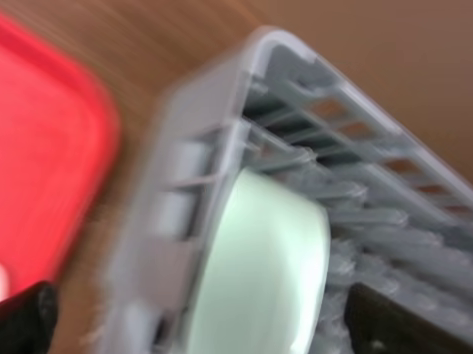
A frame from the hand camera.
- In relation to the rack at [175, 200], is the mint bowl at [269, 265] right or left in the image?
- Right
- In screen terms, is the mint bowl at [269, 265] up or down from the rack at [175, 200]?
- Down
